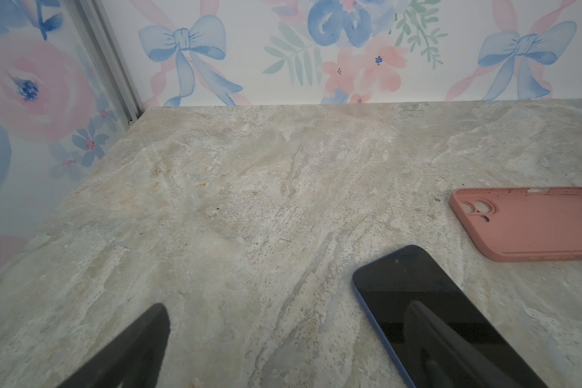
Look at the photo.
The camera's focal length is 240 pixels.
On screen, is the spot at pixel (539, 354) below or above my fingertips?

below

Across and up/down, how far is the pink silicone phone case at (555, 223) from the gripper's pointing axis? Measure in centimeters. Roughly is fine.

right 26 cm and down 6 cm

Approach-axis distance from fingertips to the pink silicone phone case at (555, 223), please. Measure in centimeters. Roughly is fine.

13 cm

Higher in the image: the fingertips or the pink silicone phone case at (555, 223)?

the pink silicone phone case at (555, 223)

